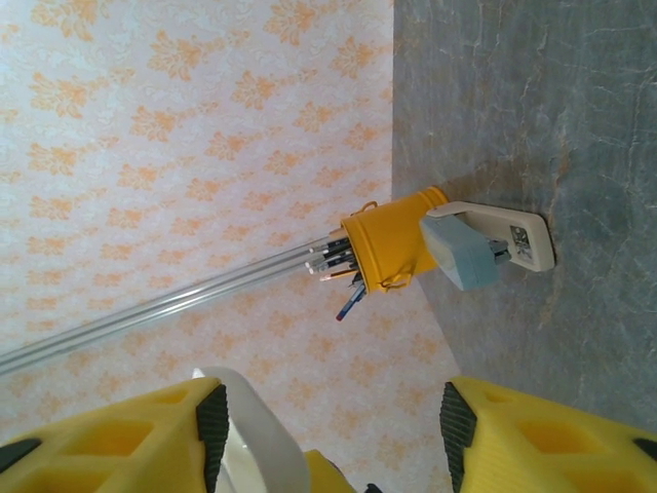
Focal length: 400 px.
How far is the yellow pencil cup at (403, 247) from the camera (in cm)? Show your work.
Physical span ≈ 8.8 cm
Edges: (391, 201), (412, 278)
Span in the image = √((412 - 391)² + (278 - 201)²) = 80 px
Depth = focal length × physical span / span in the image = 400 × 8.8 / 80 = 44.0 cm
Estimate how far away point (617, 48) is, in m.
0.170
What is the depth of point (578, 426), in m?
0.067
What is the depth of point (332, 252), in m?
0.414
